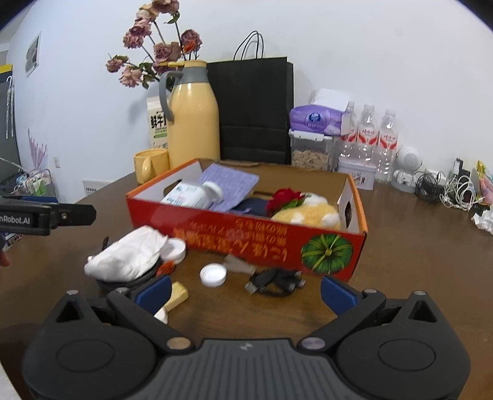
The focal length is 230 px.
how wide the white cap @ <213, 274> is? [m] Digits only.
0.032
Calculate the distance from the yellow plush toy @ <307, 212> to the white cap @ <213, 274>. [m] Digits only.
0.146
Say the depth of the white cap @ <213, 274>. [m] Digits only.
0.260
dist the white bottle @ <193, 195> to the round white lid @ <174, 249>? [m] Digits only.
0.088
